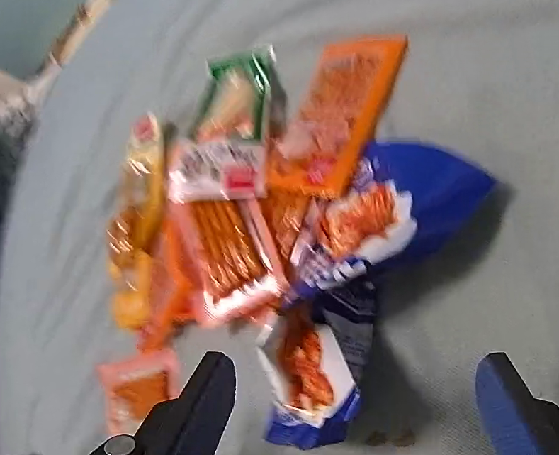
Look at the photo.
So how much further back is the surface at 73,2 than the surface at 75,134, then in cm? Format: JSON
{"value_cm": 93.2}
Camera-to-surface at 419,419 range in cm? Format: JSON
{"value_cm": 15.6}
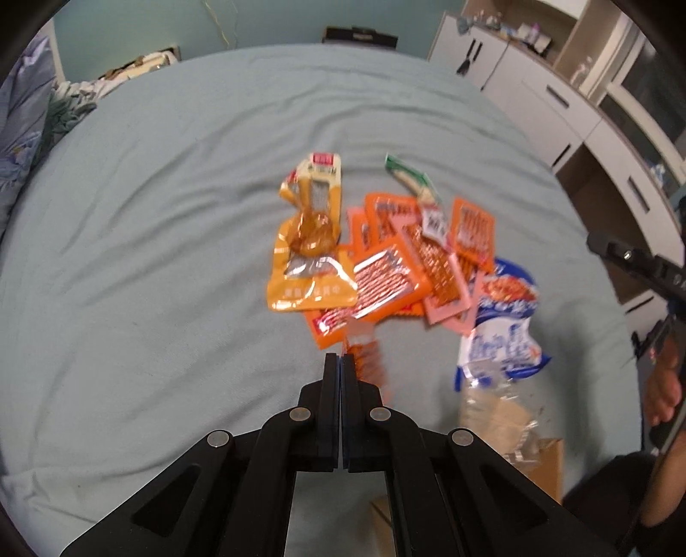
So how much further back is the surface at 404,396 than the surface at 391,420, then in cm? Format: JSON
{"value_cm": 15.6}
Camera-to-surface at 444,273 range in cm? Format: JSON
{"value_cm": 25.3}
